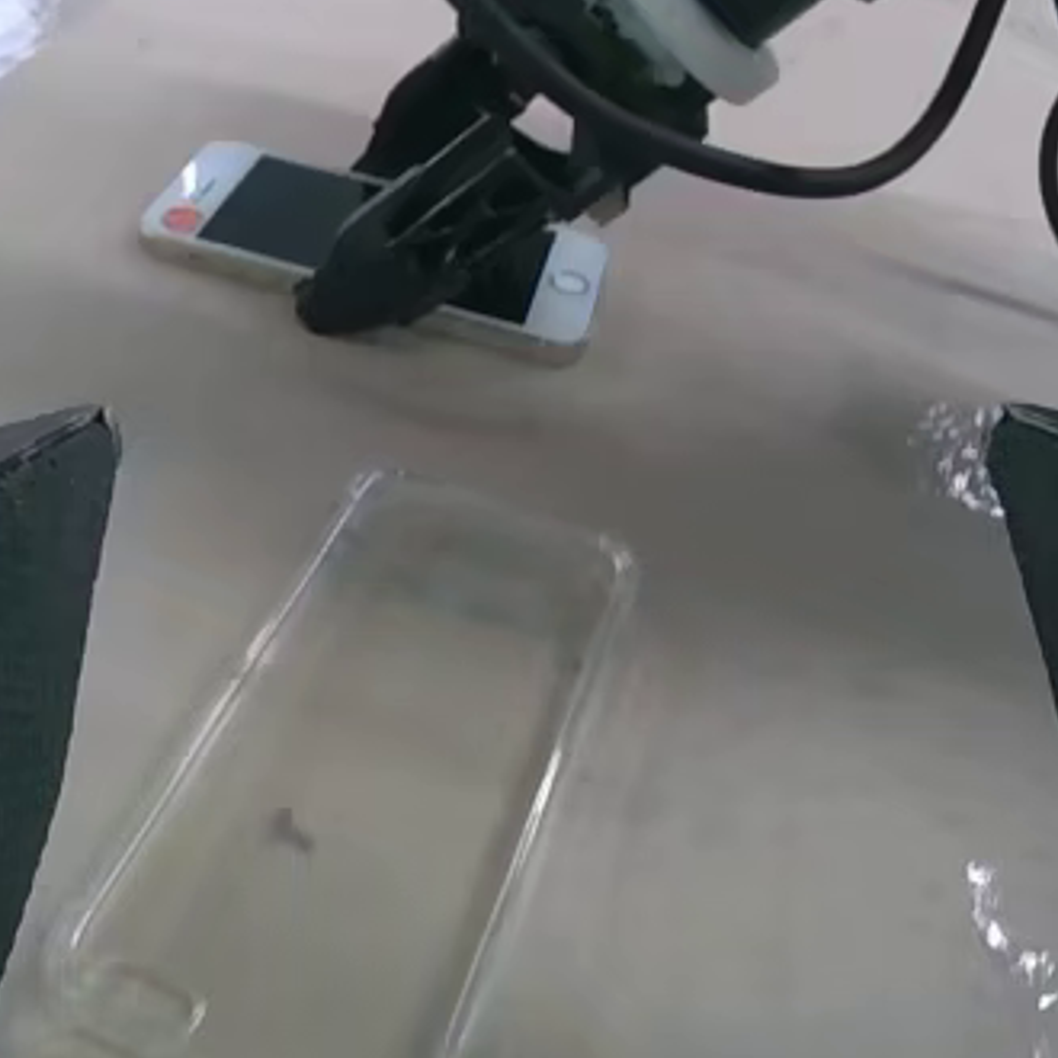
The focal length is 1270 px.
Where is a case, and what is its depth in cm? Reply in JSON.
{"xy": [270, 976], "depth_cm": 18.7}
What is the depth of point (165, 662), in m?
0.227
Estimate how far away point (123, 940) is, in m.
0.187
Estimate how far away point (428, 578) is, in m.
0.253
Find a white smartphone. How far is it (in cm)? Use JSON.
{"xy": [242, 213], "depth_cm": 33.6}
